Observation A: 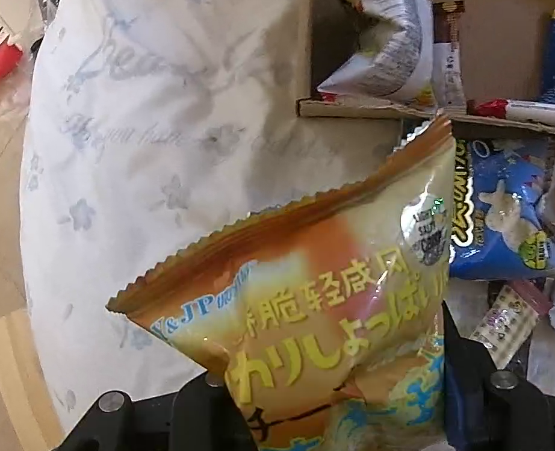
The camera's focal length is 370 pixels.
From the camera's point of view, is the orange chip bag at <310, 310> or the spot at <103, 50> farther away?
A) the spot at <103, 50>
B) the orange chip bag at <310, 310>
A) the spot at <103, 50>
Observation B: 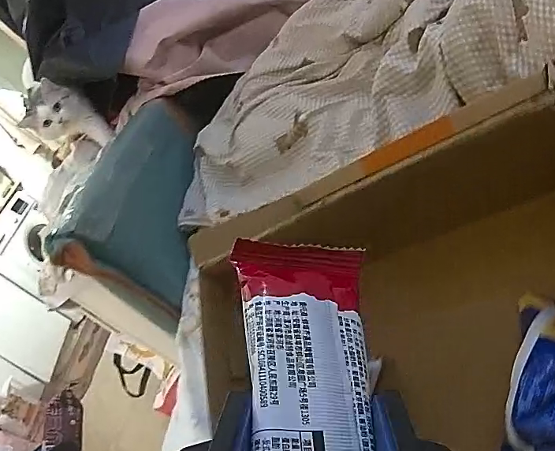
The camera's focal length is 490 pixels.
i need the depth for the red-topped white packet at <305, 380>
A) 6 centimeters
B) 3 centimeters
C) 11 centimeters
C) 11 centimeters
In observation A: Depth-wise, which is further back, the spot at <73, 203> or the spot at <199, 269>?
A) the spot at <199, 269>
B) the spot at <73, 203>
B) the spot at <73, 203>
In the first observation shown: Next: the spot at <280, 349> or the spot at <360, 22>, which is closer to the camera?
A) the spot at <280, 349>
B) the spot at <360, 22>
A) the spot at <280, 349>
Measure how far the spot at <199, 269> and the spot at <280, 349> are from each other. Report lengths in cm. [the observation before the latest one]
3 centimeters
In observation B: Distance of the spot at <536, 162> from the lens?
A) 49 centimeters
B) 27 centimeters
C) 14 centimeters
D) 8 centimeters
B) 27 centimeters
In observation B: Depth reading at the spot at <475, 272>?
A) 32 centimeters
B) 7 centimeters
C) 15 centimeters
A) 32 centimeters
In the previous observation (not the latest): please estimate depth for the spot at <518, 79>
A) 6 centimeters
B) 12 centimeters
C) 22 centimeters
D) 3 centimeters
C) 22 centimeters
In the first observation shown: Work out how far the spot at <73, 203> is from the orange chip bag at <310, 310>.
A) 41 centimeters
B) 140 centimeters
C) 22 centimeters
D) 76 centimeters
C) 22 centimeters
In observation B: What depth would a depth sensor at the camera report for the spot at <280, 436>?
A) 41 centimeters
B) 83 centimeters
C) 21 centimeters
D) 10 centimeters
D) 10 centimeters
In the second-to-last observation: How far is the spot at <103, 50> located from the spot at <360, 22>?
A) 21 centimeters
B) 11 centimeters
A) 21 centimeters
